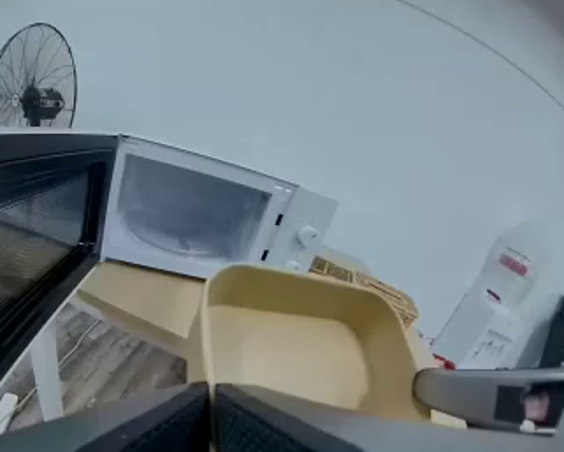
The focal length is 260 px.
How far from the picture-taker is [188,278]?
0.514 metres

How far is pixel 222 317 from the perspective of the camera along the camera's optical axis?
155mm

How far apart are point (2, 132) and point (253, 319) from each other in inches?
9.21

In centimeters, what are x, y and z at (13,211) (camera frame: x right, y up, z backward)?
(-24.3, 1.9, -16.5)

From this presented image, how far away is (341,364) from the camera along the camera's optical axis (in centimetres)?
18.4

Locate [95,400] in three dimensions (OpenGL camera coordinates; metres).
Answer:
(-0.755, -0.750, -0.796)

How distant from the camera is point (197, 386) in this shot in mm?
94

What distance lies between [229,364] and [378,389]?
120mm

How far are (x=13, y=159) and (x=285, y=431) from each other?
0.848 feet

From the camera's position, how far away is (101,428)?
0.051 meters

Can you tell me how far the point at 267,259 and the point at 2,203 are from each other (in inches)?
18.20

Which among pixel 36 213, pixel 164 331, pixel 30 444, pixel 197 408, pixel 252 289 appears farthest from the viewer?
pixel 164 331

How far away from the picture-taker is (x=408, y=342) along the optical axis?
0.615ft

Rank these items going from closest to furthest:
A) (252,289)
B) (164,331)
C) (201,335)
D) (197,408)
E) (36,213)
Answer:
(197,408) → (201,335) → (252,289) → (36,213) → (164,331)

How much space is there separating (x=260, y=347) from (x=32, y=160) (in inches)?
10.07

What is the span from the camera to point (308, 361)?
0.172 metres

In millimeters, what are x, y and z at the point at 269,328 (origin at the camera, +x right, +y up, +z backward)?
(-6, -68, -170)

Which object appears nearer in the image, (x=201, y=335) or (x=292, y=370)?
(x=201, y=335)

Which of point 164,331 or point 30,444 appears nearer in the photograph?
point 30,444

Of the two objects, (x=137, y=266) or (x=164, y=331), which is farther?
(x=137, y=266)

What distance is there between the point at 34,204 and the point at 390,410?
381mm

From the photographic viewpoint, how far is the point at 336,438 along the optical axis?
6.1cm

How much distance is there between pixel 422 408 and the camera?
167 millimetres
